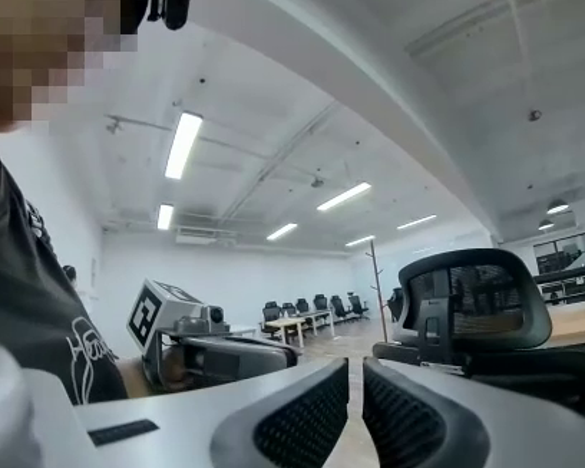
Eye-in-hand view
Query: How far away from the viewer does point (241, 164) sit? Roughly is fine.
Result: 3.75 meters
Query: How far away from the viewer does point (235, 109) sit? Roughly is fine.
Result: 2.64 meters
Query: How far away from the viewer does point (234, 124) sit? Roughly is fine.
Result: 2.88 meters
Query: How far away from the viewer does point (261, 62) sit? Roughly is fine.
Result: 2.03 meters
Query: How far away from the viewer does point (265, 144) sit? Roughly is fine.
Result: 3.28 meters
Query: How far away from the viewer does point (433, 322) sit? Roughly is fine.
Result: 0.30 meters
